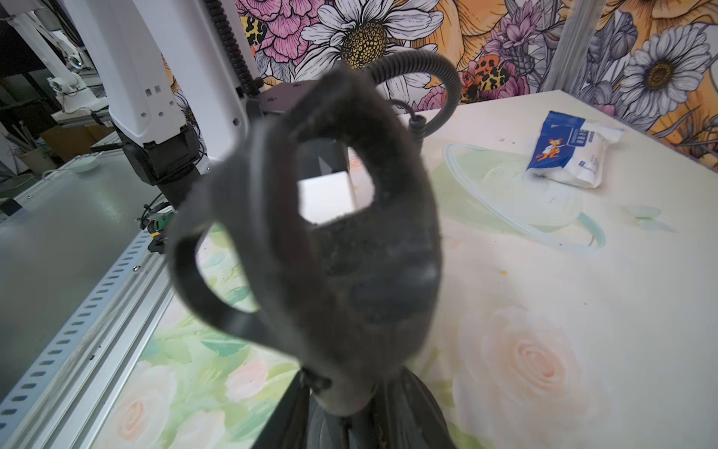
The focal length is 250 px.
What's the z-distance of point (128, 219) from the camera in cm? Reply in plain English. 45.0 centimetres from the camera.
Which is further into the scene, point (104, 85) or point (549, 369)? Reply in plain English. Point (104, 85) is farther.
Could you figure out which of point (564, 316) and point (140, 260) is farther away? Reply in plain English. That would be point (140, 260).
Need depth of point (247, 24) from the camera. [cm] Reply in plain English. 51.3 centimetres or so.
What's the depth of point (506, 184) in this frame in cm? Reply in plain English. Around 37.3 centimetres.
